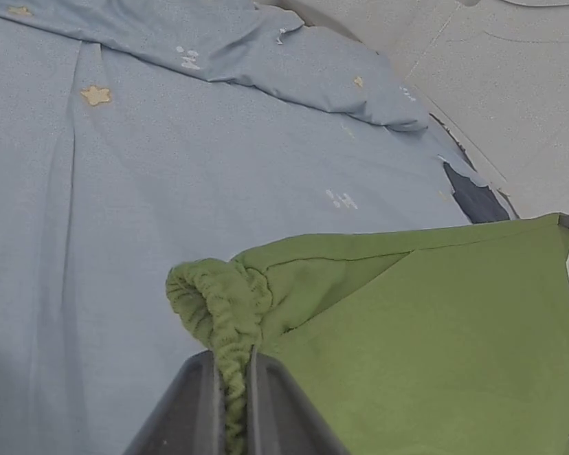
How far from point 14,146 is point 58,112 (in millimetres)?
63

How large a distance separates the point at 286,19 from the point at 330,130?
0.283 metres

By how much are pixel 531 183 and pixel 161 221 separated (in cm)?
101.5

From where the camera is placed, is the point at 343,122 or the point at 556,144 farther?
the point at 556,144

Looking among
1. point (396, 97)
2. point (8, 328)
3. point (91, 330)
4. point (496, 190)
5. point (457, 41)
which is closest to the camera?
point (8, 328)

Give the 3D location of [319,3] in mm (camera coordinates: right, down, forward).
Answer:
(193, -1039, 1477)

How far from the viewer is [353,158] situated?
1.801 ft

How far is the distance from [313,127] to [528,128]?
75.2 cm

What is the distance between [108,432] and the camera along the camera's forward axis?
6.19 inches

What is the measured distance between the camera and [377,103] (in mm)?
704

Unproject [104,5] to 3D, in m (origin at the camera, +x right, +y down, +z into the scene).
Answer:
(-0.231, -0.286, 0.369)

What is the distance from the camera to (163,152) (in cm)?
31.3

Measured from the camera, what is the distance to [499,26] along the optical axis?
94.0 cm

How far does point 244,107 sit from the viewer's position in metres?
0.461

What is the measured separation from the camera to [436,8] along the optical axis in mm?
1122

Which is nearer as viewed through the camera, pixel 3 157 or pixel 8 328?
pixel 8 328

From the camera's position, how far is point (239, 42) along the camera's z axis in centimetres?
50.4

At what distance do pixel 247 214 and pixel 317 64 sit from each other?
419 millimetres

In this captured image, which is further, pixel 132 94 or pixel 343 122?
pixel 343 122

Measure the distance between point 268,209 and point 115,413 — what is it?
0.228 meters

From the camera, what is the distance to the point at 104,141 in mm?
277

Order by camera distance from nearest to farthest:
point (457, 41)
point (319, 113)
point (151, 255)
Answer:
point (151, 255), point (319, 113), point (457, 41)

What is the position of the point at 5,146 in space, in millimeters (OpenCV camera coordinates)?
(-209, -55, 214)
